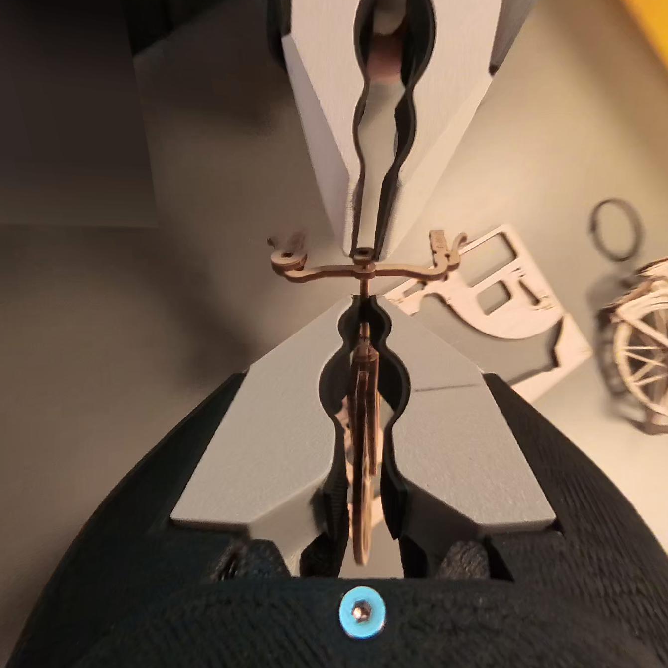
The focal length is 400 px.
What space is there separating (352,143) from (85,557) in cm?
11.6

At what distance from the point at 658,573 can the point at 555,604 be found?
19 mm

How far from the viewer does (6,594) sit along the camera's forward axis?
0.17 m

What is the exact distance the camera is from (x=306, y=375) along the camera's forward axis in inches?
3.78

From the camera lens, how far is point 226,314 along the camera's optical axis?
7.66 inches

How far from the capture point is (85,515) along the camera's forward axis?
17.3cm

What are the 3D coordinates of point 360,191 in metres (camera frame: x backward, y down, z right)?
(-0.124, -0.044, 0.009)

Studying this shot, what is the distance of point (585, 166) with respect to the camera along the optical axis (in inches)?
9.51

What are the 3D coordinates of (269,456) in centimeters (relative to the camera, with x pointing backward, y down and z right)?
(-7.7, 2.3, -1.2)

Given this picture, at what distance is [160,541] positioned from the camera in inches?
2.55

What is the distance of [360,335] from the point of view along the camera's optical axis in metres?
0.13

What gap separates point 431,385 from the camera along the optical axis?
91 millimetres

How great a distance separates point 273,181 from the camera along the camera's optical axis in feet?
0.68

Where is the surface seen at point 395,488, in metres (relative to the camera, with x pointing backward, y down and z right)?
(-0.070, 0.027, 0.012)
